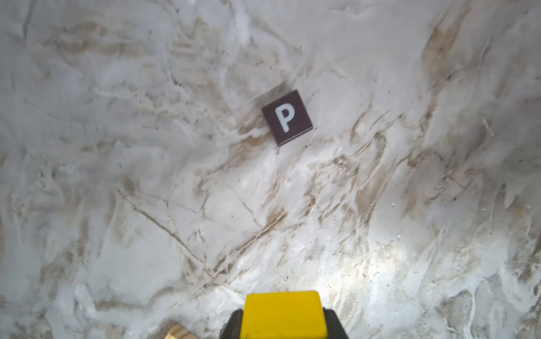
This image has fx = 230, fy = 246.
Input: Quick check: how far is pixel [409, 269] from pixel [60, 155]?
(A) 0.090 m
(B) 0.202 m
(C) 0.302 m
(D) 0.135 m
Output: C
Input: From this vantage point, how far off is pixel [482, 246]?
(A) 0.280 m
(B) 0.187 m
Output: B
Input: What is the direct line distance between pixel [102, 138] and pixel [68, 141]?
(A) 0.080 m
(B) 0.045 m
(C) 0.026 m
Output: C
